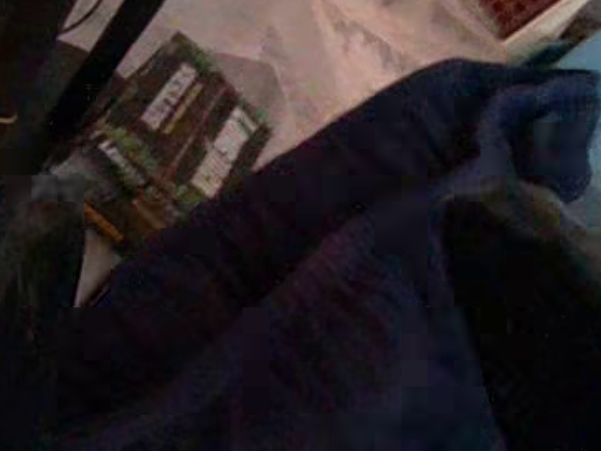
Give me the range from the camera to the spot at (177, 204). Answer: 80.7 centimeters
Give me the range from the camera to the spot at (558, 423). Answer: 7.8 centimeters
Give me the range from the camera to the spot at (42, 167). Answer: 85.0 centimeters
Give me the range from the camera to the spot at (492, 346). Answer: 9.4 centimeters
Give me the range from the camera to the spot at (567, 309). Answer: 7.8 centimeters
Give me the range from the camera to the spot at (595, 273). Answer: 7.7 centimeters
